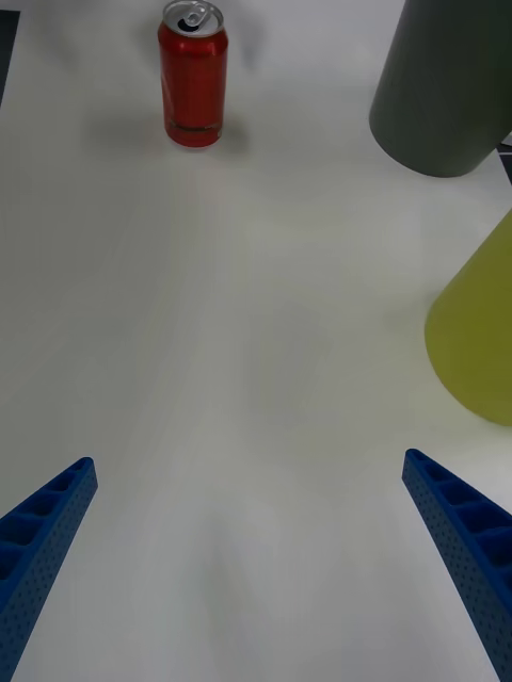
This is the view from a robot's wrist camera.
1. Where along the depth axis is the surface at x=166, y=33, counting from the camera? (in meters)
0.344 meters.
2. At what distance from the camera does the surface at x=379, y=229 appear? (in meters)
0.460 meters.
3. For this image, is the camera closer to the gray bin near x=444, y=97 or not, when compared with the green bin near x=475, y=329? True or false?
False.
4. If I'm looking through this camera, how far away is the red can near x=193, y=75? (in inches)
14.6 inches.
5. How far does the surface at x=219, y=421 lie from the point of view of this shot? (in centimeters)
34.1 centimeters.
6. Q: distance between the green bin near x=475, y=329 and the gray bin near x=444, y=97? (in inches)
10.2 inches.
